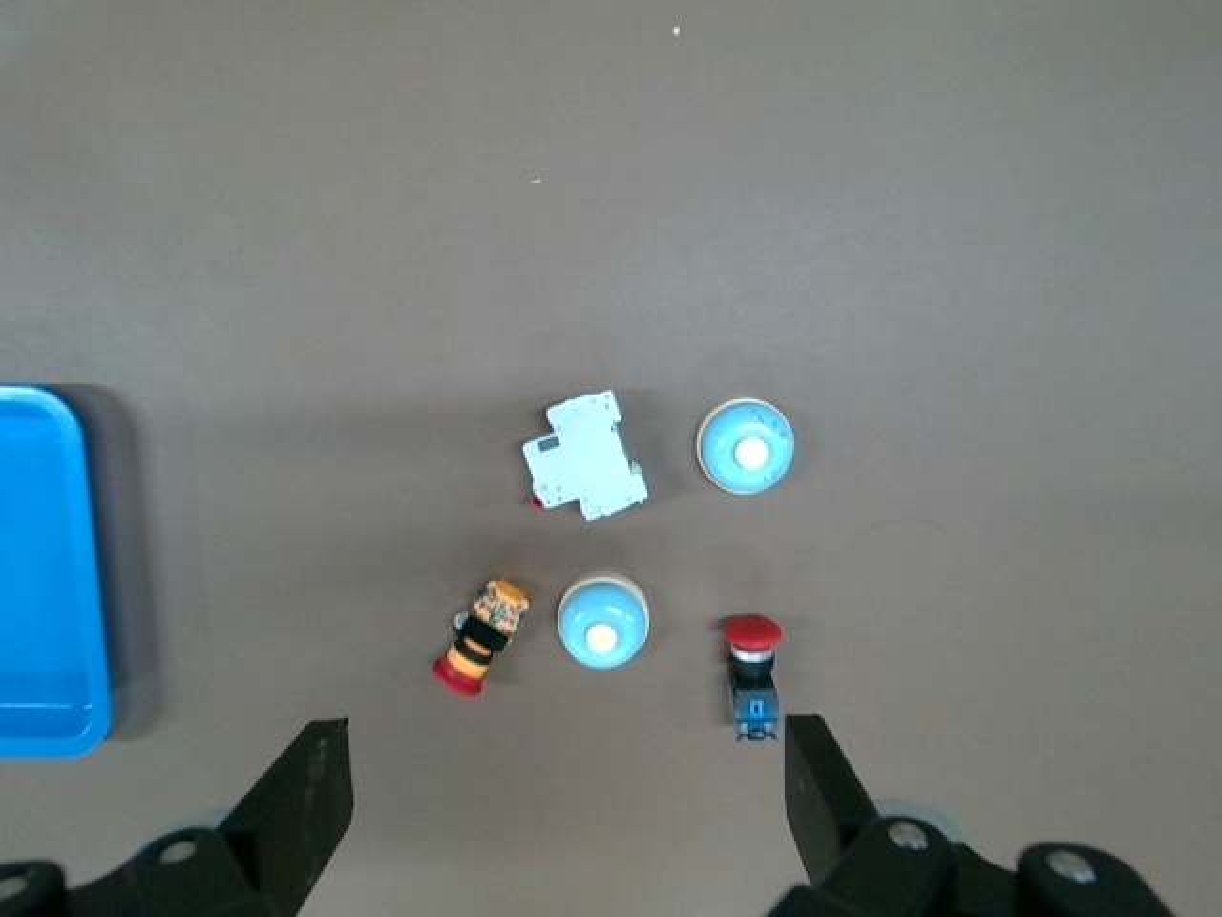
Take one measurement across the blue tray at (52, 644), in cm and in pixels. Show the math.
Physical size ≈ 25.3 cm
Edge pixels: (55, 398), (55, 755)
Size in the image = 755 - 398 = 357 px
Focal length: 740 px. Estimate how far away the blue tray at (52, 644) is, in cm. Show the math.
Depth = focal length · physical size / size in the image = 740 · 25.3 / 357 = 52.4 cm
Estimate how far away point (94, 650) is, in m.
0.505
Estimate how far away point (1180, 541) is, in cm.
50.2
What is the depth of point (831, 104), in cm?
46.7
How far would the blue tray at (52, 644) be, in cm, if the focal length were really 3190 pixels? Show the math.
Depth = focal length · physical size / size in the image = 3190 · 25.3 / 357 = 226.1 cm
